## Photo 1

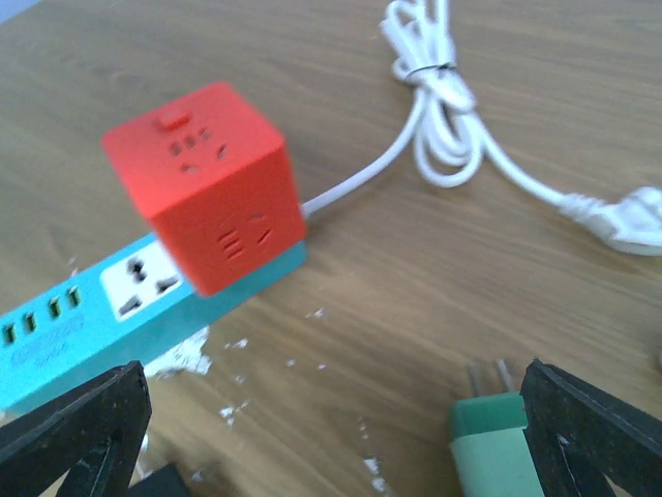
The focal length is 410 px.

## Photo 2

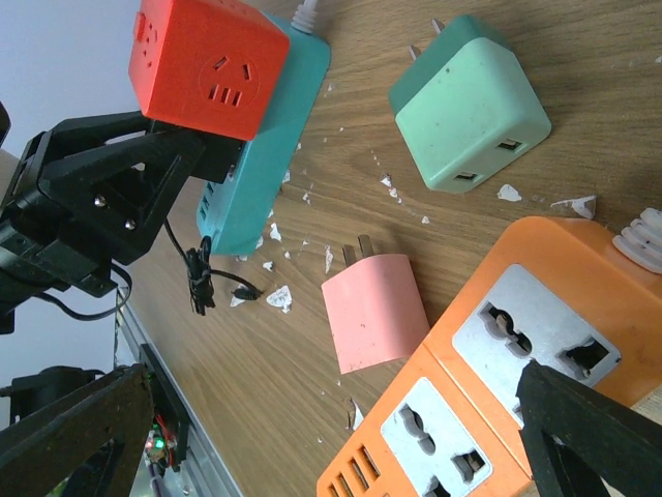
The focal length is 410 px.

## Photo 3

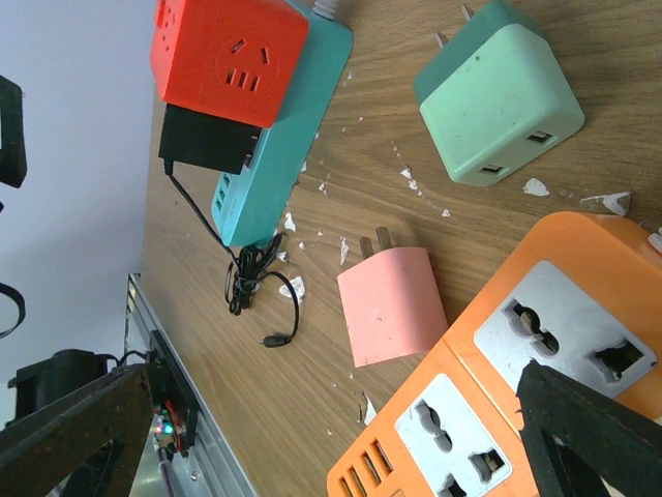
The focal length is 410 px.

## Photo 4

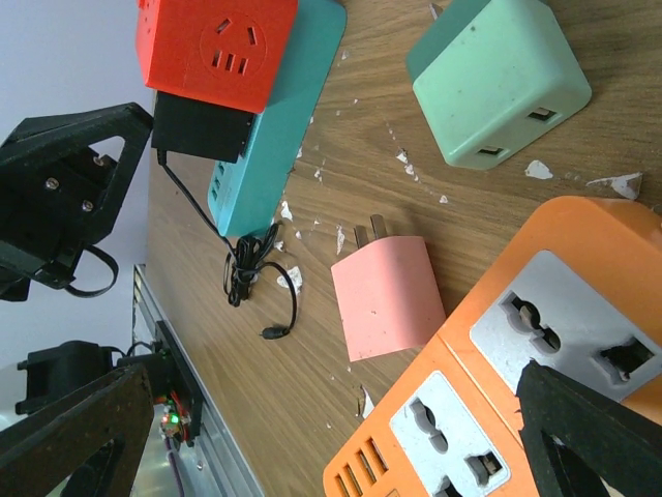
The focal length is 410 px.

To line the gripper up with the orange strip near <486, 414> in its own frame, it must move 17mm down.
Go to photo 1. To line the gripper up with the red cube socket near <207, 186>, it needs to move 45mm to the left.
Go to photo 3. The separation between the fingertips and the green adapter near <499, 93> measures 98mm.
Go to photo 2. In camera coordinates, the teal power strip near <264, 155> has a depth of 249mm.
